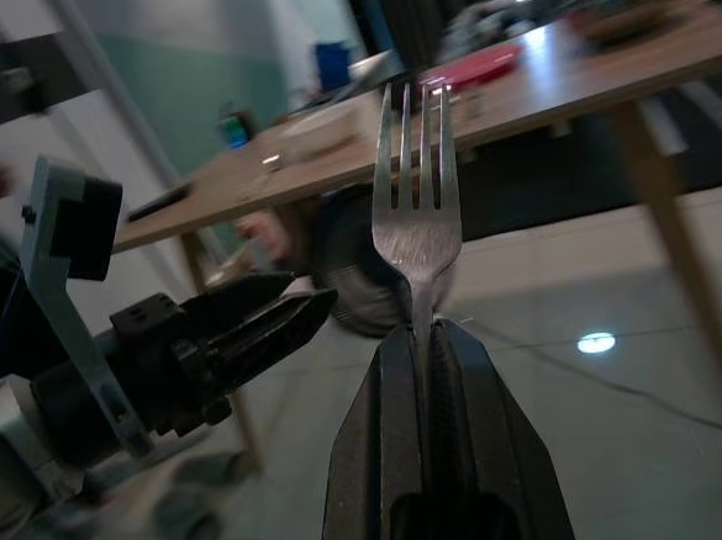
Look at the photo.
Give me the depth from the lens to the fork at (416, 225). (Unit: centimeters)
12.5 cm.
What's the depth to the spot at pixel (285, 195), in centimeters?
I'd say 80.2 cm.
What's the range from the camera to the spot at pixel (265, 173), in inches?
Close to 35.8 in.
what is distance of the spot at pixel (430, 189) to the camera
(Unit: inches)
The depth is 4.8 in.
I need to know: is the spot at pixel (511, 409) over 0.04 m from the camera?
Yes
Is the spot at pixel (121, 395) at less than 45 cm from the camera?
Yes
